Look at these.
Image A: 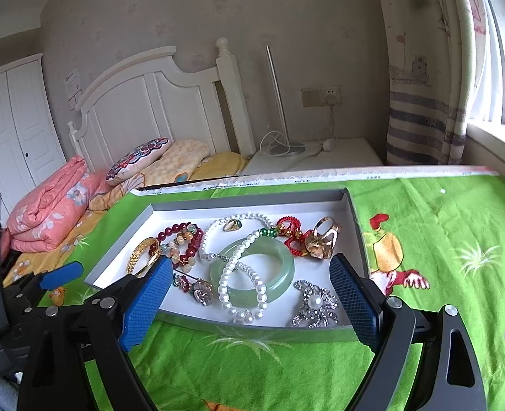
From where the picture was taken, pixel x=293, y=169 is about 73.8 centimetres away.
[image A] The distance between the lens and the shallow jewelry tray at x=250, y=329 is 13.3 centimetres.
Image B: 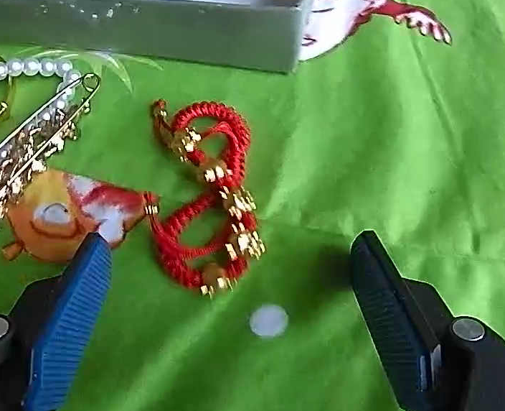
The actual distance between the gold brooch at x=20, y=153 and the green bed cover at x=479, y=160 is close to 16.4 centimetres.
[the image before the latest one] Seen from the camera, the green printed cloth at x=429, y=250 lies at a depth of 16.7 centimetres.
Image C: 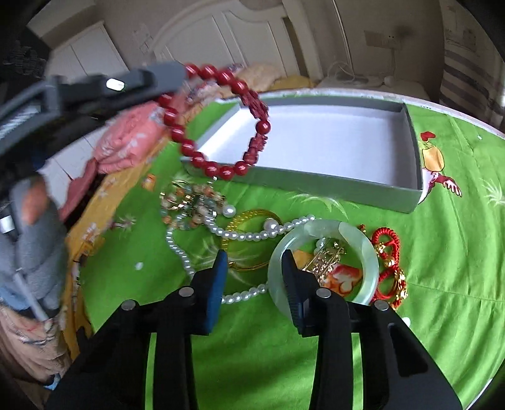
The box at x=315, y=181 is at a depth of 16.7 centimetres.
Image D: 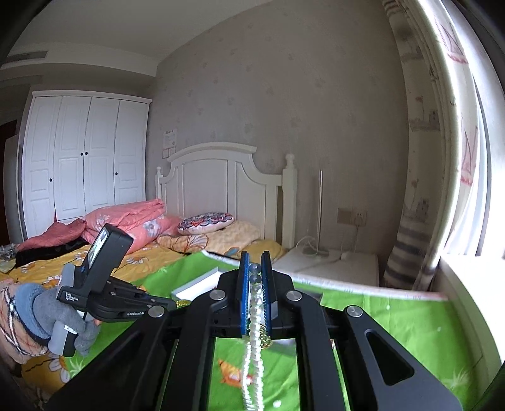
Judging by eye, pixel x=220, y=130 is 147.0 centimetres from the camera.
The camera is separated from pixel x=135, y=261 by 90.7 centimetres.
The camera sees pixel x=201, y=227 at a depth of 111.2 centimetres.
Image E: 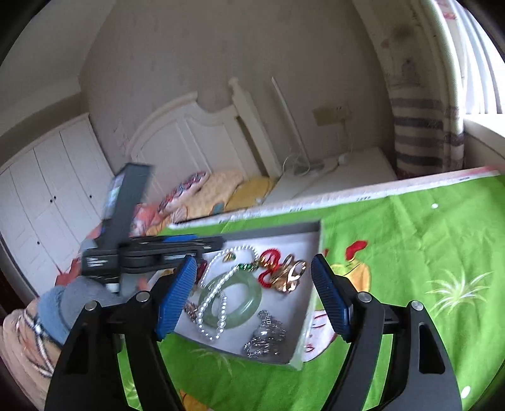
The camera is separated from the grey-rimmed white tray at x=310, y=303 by 13.9 centimetres.
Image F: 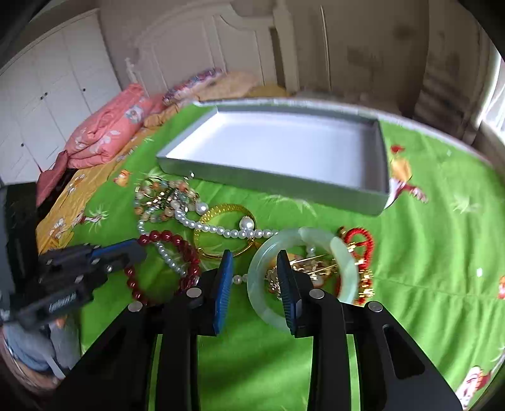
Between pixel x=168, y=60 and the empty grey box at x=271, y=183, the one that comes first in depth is the empty grey box at x=271, y=183.
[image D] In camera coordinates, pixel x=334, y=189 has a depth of 106.3 centimetres.
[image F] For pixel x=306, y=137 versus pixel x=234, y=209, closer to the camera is pixel x=234, y=209.
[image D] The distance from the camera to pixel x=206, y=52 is 150.2 centimetres.
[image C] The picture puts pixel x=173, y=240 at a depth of 21.3 centimetres.
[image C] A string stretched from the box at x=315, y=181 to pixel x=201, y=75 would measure 12.6 centimetres.
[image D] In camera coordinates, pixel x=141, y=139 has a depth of 207.7 centimetres.
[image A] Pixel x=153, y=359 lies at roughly 13.8 centimetres from the camera.
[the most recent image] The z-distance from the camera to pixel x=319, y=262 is 14.0 centimetres.
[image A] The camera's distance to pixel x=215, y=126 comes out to 101.8 centimetres.
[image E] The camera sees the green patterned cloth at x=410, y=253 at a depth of 15.2 centimetres.
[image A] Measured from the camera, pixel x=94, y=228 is 36.7 centimetres away.
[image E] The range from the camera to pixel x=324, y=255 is 21.6 centimetres.
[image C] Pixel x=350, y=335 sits 5.0 centimetres from the camera.
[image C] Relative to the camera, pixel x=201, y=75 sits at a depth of 9.4 centimetres.
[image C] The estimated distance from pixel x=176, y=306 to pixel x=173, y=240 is 16.1 centimetres.
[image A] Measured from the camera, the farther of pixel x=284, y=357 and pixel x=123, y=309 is pixel x=284, y=357.
